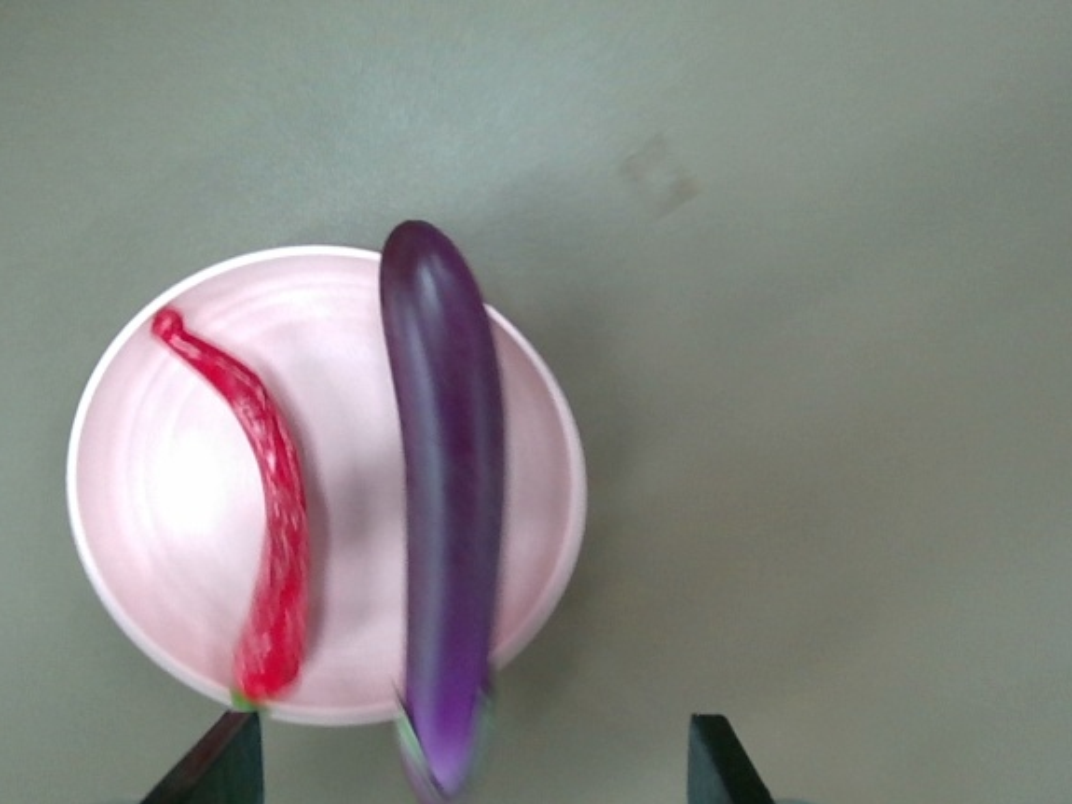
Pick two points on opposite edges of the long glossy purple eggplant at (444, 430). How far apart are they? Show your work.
True size ≈ 21.3 cm
Edge pixels: (436, 230), (461, 795)
Size in the image = √((461 − 436)² + (795 − 230)²) = 566 px
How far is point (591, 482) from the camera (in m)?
0.33
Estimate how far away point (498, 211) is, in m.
0.29
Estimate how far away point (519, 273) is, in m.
0.30
